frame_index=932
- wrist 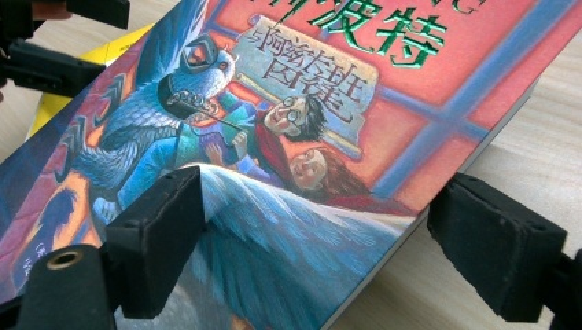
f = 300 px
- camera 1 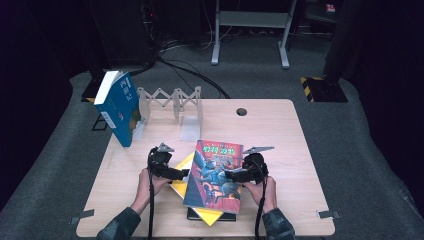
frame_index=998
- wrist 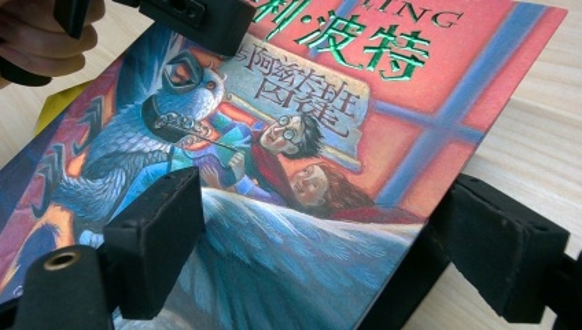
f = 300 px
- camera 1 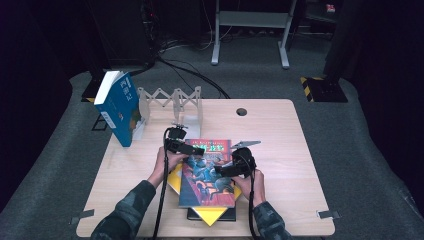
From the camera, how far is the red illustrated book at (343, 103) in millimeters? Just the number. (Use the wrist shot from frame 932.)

92

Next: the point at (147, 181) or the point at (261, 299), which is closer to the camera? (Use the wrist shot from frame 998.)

point at (261, 299)

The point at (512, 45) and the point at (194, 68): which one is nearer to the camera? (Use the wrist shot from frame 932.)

point at (512, 45)

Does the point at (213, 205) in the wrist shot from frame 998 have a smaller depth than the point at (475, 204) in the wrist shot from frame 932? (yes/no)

no

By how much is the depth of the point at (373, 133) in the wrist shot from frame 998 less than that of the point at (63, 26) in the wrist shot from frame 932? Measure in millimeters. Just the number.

304

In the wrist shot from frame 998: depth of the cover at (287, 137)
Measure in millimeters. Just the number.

93

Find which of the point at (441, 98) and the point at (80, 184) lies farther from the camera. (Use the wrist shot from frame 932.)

point at (80, 184)

